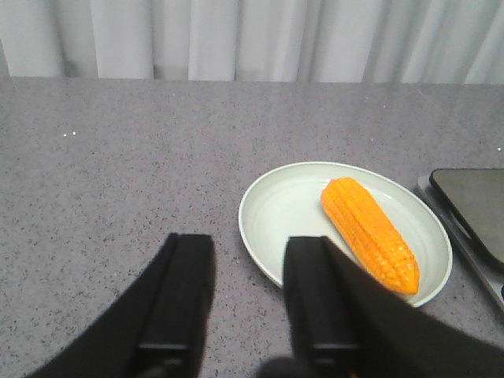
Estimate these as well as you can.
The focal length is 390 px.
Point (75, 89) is 0.0 cm above the counter.
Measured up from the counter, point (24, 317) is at 0.0 cm.
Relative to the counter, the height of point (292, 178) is 1.6 cm.
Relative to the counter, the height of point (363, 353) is 20.6 cm.
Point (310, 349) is 20.4 cm above the counter.
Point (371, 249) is 3.4 cm above the counter.
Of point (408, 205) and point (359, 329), point (408, 205) is lower.
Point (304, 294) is 20.3 cm above the counter.
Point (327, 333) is 20.6 cm above the counter.
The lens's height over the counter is 27.8 cm.
